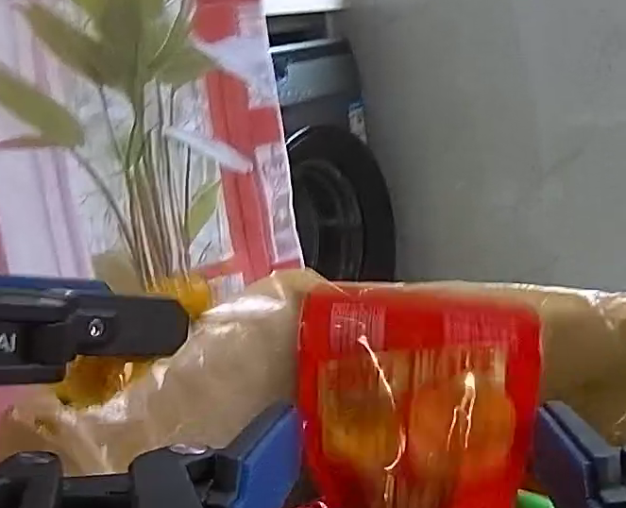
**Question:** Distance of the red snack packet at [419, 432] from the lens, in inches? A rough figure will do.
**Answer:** 5 inches

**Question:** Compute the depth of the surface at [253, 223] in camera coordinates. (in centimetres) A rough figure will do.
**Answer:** 84 centimetres

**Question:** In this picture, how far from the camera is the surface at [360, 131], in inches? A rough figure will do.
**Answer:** 59 inches

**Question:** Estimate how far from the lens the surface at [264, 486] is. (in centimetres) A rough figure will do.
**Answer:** 10 centimetres

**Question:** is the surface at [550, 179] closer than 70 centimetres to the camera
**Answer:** no

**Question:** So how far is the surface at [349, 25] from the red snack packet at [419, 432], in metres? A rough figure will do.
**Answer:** 1.47 metres

